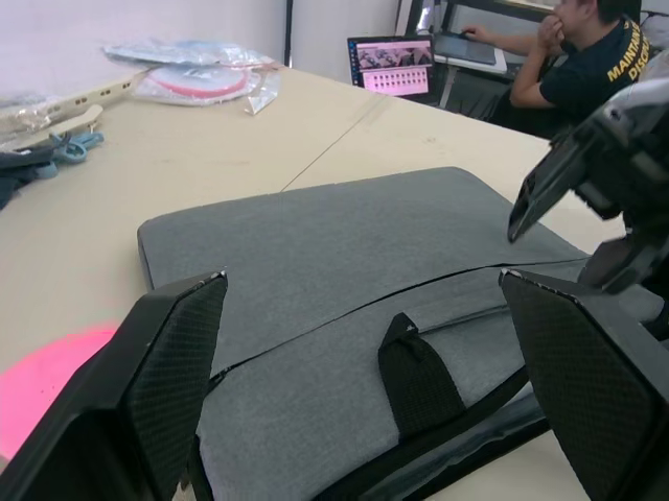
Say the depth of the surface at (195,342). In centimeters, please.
8.0 centimeters

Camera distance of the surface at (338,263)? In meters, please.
0.292 meters

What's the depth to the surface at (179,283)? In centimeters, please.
8.6 centimeters

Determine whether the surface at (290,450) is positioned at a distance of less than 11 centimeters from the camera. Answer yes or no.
no

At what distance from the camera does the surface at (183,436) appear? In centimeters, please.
7.3 centimeters

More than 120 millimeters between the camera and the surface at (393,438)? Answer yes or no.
yes

